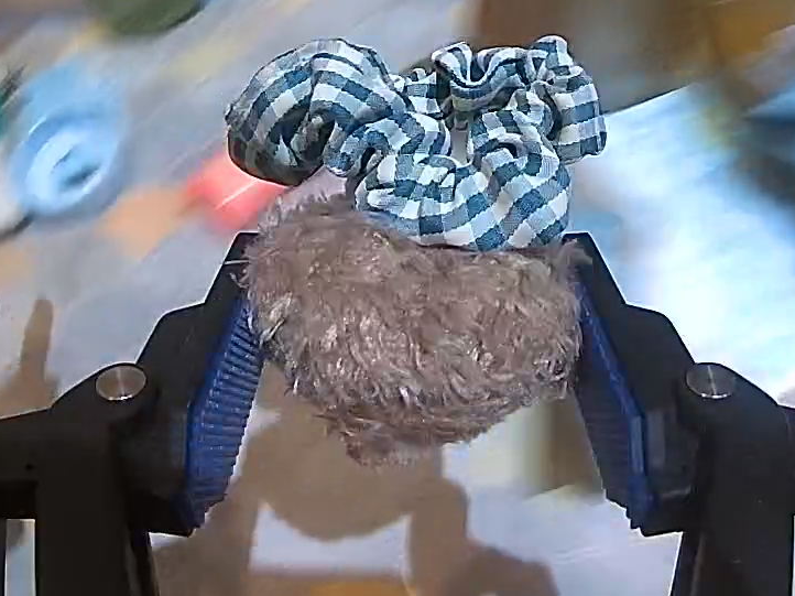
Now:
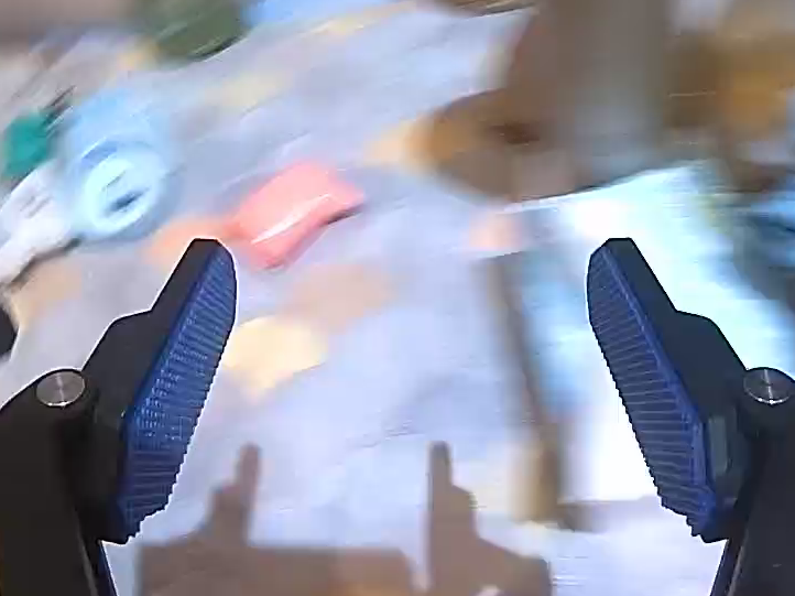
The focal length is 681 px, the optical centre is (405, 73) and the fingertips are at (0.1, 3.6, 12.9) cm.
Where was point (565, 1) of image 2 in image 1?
out of view
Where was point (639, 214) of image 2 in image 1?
[636, 139]
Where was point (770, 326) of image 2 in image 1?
[787, 243]
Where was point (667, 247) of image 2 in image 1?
[669, 170]
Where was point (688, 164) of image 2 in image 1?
[683, 88]
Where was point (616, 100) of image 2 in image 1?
[605, 24]
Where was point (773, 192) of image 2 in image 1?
[785, 93]
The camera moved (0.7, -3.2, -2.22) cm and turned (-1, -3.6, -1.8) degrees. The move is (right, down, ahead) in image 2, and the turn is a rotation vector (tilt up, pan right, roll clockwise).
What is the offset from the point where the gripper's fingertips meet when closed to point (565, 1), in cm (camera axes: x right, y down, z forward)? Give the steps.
Same point in image 1: out of view, so can't triangulate
Depth: about 23.8 cm
Right of the camera = (x - centre x) * depth / focal length = (565 - 405) * 23.8 / 681 = 5.6 cm
Down from the camera = (y - centre y) * depth / focal length = (1 - 73) * 23.8 / 681 = -2.5 cm
Offset = (right, down, depth) - fingertips = (5.6, -2.5, 23.8) - (0.1, 3.6, 12.9) = (5.5, -6.1, 10.9) cm
Would closing now pinch that exact spot? no
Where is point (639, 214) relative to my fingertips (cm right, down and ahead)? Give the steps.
Same point in image 1: (636, 139)
Lens distortion: small
With the camera's turn undone = (636, 139) rotated by (1, 3.6, 1.8) degrees = (682, 136)
Shift in y = 136 - 214 = -78 px
Pixels from centre = 136 - 73 = 63 px
Depth = (focal length * move down - pixels from centre * move ahead) / shift = (681 * (-3.2) - 63 * (-2.22)) / (-78) = (-2179.2 - (-139.86)) / (-78) = -2039.34 / (-78) = 26.1 cm
Right of the camera: about 9.5 cm
Down from the camera: about 5.7 cm
Offset = (right, down, depth) - fingertips = (9.5, 5.7, 26.1) - (0.1, 3.6, 12.9) = (9.4, 2.1, 13.2) cm
Would closing now pinch that exact spot? no
